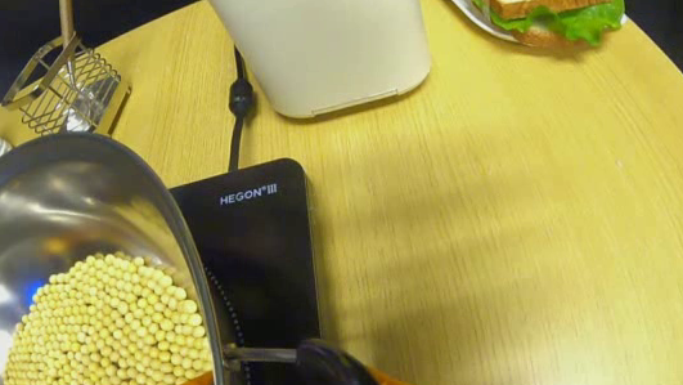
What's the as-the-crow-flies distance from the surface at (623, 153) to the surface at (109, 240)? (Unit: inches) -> 12.8
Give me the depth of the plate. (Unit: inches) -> 13.2
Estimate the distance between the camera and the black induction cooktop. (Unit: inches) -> 8.7
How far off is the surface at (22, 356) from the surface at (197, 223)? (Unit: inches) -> 6.3
